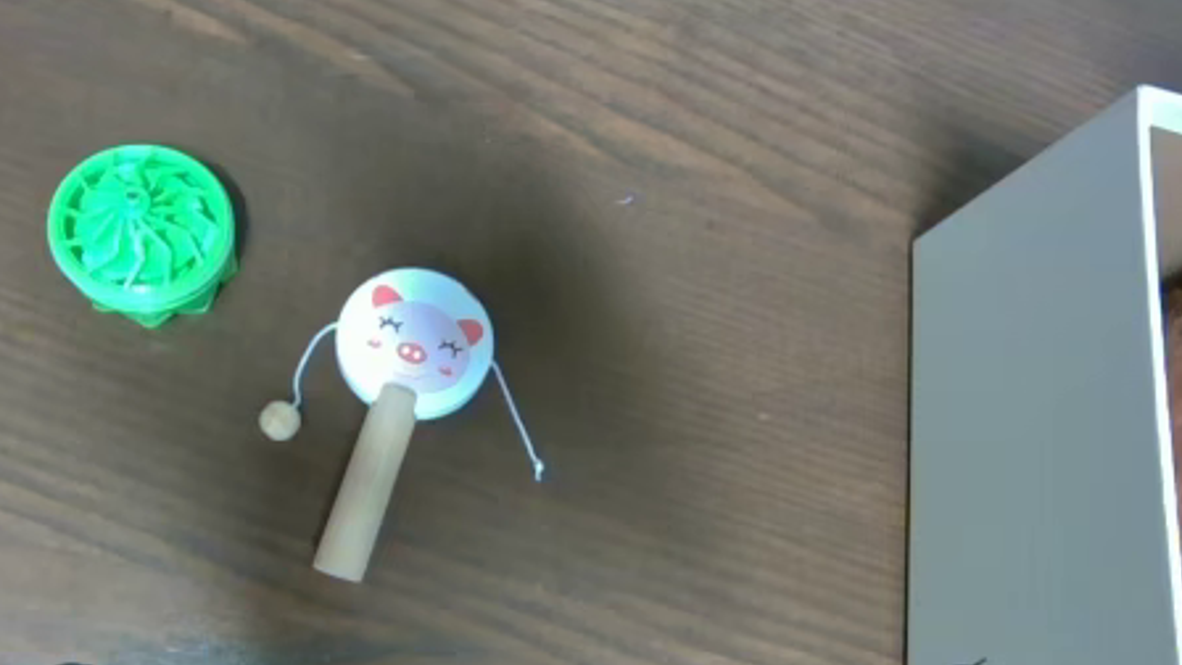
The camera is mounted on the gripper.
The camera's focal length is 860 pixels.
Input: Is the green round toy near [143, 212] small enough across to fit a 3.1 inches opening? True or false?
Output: True
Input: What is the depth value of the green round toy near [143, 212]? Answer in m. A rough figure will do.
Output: 0.25 meters
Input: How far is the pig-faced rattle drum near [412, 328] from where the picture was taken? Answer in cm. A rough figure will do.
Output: 27 centimeters
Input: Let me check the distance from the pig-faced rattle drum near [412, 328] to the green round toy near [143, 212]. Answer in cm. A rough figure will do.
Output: 9 centimeters
